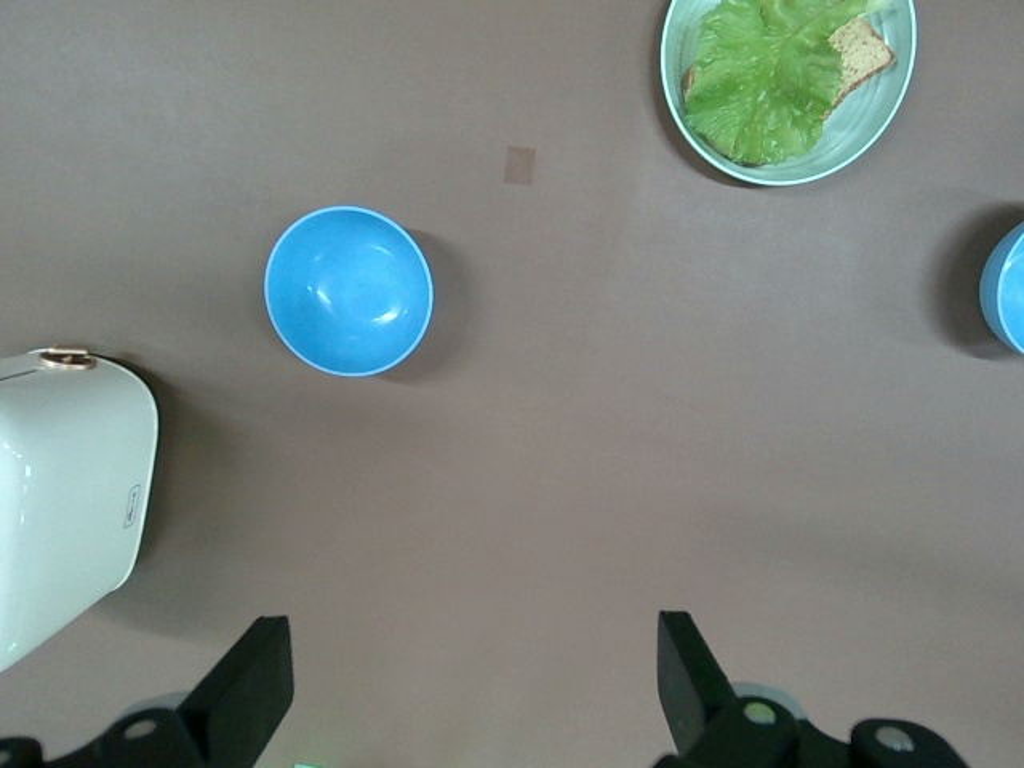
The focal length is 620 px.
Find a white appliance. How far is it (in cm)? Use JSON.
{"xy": [76, 412], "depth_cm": 47.4}
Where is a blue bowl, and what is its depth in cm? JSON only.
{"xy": [346, 287], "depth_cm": 54.1}
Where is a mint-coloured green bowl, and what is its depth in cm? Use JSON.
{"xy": [866, 112], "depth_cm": 49.8}
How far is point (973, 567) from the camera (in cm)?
59.4
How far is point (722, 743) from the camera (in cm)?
9.6
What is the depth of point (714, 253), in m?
0.537
